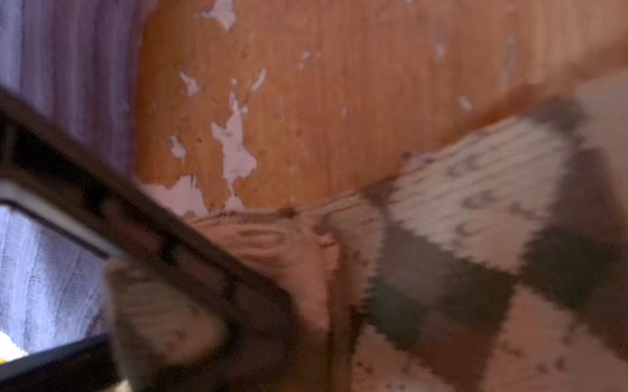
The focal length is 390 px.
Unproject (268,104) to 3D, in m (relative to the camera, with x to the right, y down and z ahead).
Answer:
(-0.012, -0.021, 0.098)

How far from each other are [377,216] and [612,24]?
0.050 metres

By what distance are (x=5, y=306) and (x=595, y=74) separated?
17.0 cm

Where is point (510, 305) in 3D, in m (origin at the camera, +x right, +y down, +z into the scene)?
(0.039, 0.021, 0.092)

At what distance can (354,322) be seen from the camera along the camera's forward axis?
9.8 centimetres

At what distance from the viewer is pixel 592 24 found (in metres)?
0.085

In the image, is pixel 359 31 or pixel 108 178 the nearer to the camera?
pixel 108 178

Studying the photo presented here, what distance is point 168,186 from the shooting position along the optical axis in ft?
0.351

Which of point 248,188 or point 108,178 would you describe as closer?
point 108,178

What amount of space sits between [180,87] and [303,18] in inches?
1.40

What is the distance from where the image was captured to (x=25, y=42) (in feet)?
0.312

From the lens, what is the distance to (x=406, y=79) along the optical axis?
3.60 inches

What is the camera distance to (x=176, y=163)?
0.345 ft

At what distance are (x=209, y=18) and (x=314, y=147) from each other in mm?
40

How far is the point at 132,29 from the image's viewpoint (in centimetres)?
8.9

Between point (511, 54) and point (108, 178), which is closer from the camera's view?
point (108, 178)

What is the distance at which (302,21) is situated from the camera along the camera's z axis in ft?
0.304

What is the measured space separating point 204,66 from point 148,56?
1.8 centimetres

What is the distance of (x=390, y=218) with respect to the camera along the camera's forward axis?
3.77 inches

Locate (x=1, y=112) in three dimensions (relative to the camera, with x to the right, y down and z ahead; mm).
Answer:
(-40, -10, 43)

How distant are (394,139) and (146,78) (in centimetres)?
6.7
